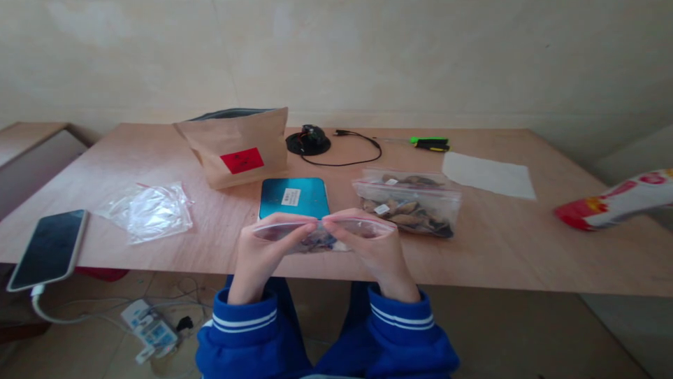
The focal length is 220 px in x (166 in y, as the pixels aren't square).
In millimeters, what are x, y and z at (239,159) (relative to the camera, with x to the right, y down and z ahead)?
(-171, -70, 365)

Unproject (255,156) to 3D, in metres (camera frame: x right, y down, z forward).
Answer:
(-0.143, -0.078, 0.374)

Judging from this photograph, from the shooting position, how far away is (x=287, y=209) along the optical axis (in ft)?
1.335

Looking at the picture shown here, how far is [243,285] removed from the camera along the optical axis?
0.239 meters

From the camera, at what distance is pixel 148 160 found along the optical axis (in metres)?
0.476

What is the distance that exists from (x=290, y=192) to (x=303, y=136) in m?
0.236

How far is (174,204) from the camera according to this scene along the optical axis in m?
0.399

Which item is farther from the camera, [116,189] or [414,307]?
[116,189]

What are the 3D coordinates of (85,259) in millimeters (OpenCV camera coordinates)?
(-412, 159, 309)

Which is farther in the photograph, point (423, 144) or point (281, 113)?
point (423, 144)

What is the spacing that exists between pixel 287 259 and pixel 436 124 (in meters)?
0.633

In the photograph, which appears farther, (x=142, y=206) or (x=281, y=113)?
(x=142, y=206)

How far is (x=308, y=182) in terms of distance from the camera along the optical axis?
46.0cm

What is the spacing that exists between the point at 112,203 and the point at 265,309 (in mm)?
409

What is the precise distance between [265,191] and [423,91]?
0.509 m

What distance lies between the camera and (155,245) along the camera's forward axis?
1.138ft

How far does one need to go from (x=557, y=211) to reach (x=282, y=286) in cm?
56.1

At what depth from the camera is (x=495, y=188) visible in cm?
56.2

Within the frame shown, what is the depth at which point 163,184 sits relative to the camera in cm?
43.0

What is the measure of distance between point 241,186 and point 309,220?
0.278 m

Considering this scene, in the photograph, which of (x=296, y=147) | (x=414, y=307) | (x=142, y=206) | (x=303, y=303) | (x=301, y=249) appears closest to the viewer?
(x=414, y=307)

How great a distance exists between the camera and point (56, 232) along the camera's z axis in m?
0.310

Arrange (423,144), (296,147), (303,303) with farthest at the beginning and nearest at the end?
(303,303) > (423,144) > (296,147)
